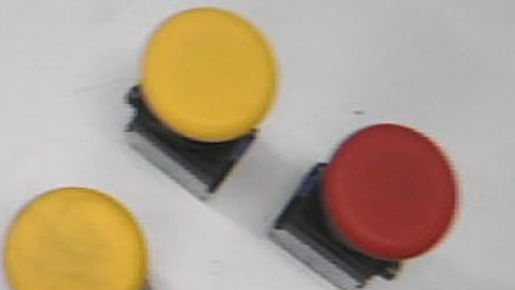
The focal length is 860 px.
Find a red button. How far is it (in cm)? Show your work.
Position in the image: (388, 183)
Opposite edges: (331, 162), (449, 221)
Size in the image = sqrt((449 - 331)^2 + (221 - 162)^2) = 132 px
Actual size ≈ 3.7 cm
Depth = focal length * actual size / size in the image = 860 * 3.7 / 132 = 24.1 cm
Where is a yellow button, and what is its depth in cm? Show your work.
Position in the image: (207, 82)
Opposite edges: (144, 66), (275, 82)
Size in the image = sqrt((275 - 144)^2 + (82 - 66)^2) = 132 px
Actual size ≈ 3.7 cm
Depth = focal length * actual size / size in the image = 860 * 3.7 / 132 = 24.1 cm
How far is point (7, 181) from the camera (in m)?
0.299
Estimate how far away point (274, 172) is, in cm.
31.1
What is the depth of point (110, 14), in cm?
31.2
